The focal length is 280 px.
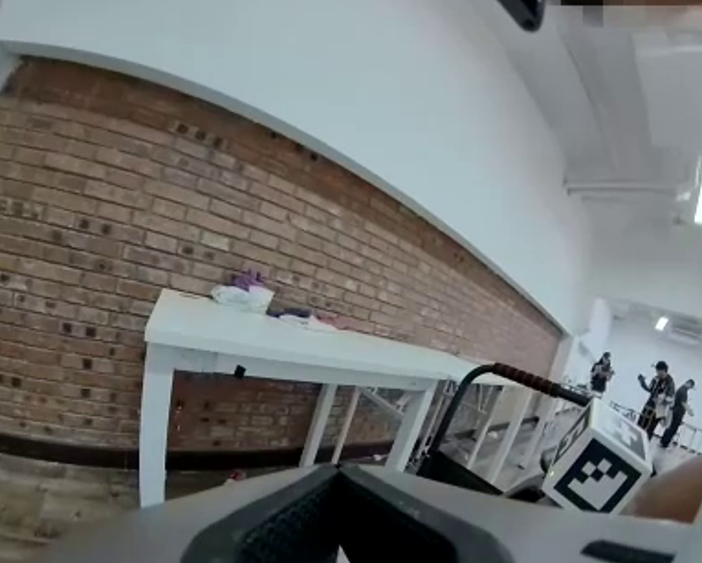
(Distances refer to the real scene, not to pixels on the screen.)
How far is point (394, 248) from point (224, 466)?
4.324ft

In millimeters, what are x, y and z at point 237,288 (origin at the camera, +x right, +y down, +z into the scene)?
(-375, 17, 872)

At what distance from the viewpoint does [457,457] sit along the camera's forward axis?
1.687 metres

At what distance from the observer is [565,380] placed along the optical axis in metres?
3.310

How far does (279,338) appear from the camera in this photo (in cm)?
57.9

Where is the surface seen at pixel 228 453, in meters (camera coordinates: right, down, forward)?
(-0.529, 0.729, 0.965)

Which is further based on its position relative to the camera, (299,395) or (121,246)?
(299,395)

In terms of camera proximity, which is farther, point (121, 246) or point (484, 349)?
point (484, 349)

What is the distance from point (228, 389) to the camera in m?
0.972

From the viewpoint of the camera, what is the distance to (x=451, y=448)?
181.4 cm

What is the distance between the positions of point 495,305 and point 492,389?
798mm

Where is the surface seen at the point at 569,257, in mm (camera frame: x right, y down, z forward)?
(2479, -359, 2768)

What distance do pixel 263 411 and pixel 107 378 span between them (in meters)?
0.637

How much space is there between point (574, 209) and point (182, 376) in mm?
3941

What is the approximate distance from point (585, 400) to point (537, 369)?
3.211 m

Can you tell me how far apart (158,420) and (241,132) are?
97.5 cm

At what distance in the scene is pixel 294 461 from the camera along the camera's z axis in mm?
1157

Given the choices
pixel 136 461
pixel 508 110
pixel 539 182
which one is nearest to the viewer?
pixel 136 461

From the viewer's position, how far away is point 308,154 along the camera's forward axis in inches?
43.41

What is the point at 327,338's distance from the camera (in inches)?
30.63

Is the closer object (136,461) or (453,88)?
(136,461)

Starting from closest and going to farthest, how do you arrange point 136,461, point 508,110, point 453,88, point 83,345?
point 83,345 → point 136,461 → point 453,88 → point 508,110

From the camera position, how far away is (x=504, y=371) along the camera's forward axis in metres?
0.688
